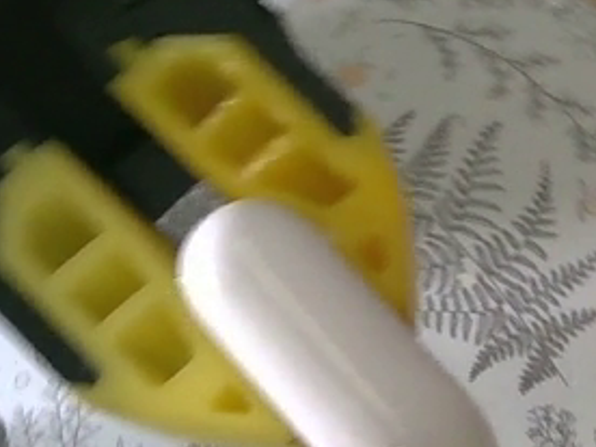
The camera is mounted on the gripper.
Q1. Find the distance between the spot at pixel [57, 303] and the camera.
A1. 139 millimeters.

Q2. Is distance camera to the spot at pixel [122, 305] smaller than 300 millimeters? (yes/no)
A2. Yes.

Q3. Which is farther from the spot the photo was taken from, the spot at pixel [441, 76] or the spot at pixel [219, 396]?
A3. The spot at pixel [441, 76].

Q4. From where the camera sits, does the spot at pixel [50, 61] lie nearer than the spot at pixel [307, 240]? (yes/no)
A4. No.

